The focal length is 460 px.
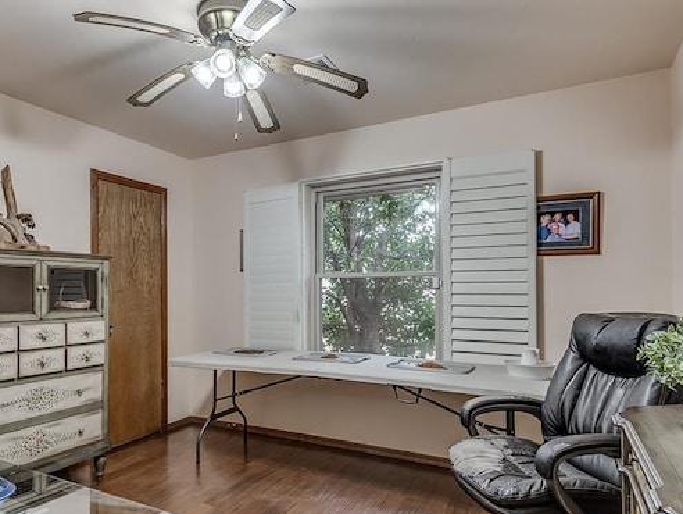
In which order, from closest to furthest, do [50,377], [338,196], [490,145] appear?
[50,377]
[490,145]
[338,196]

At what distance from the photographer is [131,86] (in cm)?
268

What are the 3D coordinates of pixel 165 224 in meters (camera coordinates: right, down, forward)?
(-1.55, -0.28, 3.94)

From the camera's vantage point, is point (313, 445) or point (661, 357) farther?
point (313, 445)

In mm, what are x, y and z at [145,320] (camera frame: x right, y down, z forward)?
(-1635, 526, 3687)

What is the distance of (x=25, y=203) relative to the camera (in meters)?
2.86

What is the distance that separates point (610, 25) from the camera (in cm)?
223

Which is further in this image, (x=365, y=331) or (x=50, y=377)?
(x=365, y=331)

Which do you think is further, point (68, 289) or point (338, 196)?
point (338, 196)

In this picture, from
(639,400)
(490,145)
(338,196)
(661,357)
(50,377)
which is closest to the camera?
(661,357)

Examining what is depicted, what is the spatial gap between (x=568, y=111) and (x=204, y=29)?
2187 mm

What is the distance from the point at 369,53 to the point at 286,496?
2.50 m

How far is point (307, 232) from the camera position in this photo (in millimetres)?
3733

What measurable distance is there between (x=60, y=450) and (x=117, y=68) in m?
2.19

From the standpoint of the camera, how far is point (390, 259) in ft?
11.6

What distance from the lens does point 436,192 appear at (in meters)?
3.39

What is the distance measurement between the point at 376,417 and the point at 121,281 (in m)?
2.22

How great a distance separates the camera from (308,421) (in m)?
3.59

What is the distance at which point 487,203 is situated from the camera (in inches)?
121

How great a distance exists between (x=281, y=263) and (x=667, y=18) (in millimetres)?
2705

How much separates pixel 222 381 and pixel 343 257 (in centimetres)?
154

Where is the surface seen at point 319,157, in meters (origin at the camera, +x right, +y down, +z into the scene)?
(-0.18, -0.79, 3.67)

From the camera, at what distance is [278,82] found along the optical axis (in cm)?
269
